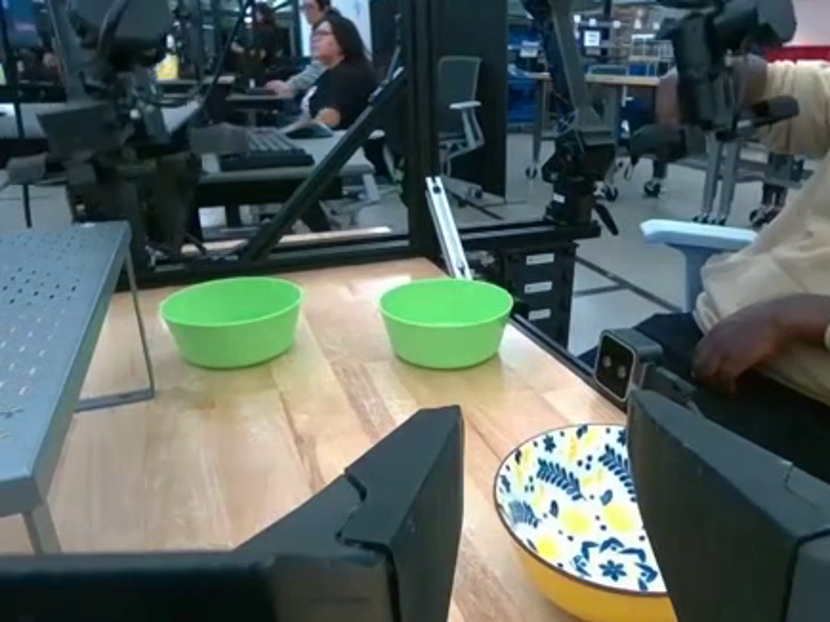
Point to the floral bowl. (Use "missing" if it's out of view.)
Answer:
(x=582, y=521)
